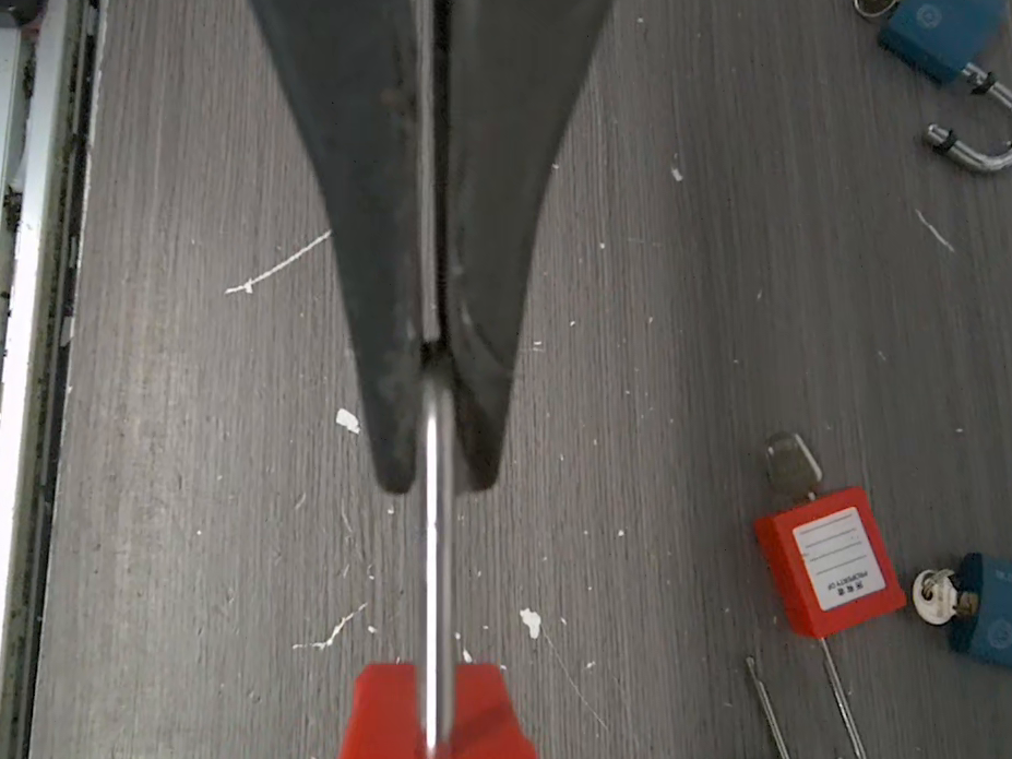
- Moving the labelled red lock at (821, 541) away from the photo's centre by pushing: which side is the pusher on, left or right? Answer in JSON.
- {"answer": "left"}
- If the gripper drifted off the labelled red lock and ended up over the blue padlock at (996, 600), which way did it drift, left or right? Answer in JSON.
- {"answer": "right"}
